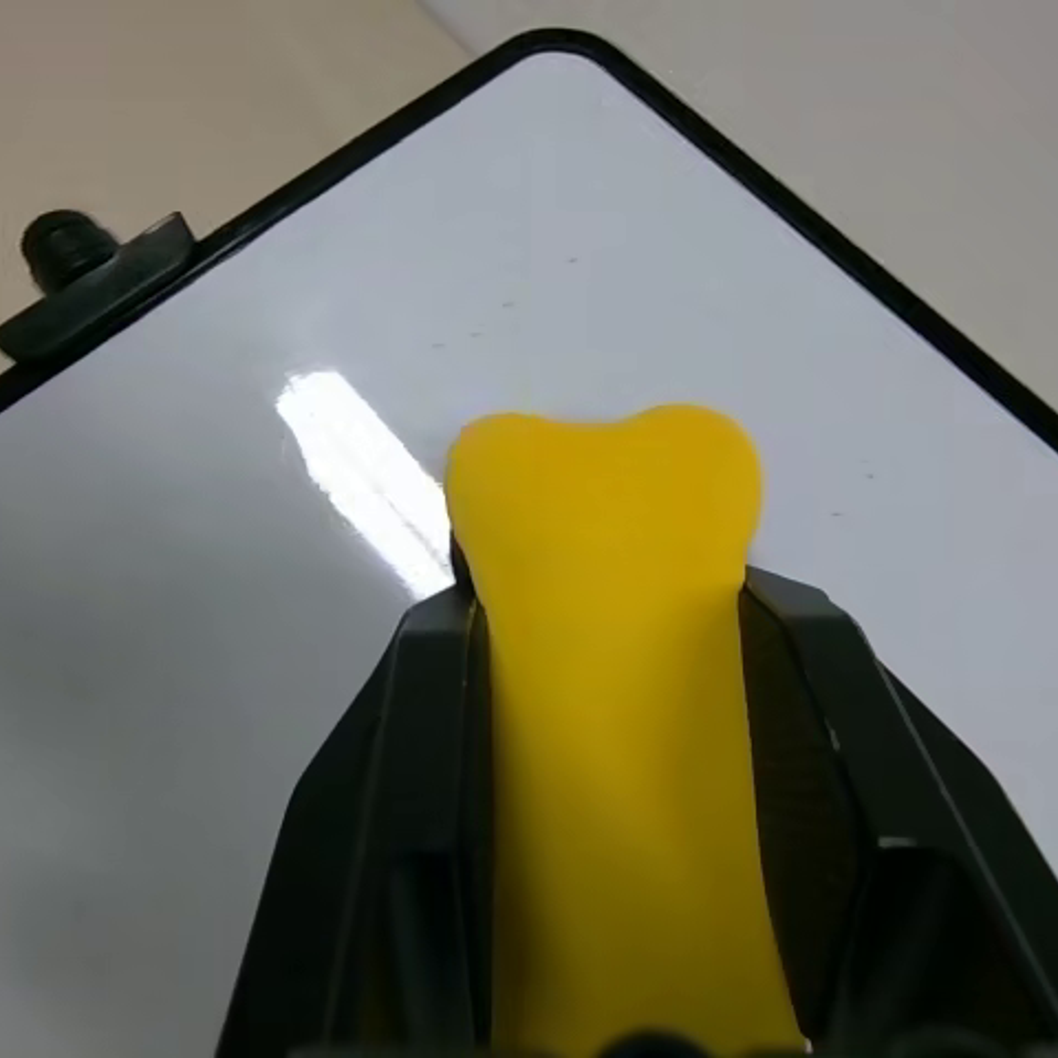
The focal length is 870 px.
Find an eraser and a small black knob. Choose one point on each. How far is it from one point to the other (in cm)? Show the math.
Eraser: pixel (618, 730), depth ≈ 8.7 cm
Small black knob: pixel (71, 247), depth ≈ 12.2 cm
Gap in the image plane ≈ 9.5 cm
Depth gap = 12.2 - 8.7 = 3.5 cm
Distance = √(gap in the image plane² + depth gap²) = √(9.5² + 3.5²) = 10.1 cm
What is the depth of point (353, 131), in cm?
13.4
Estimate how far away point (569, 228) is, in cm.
12.6
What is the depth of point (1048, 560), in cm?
11.0
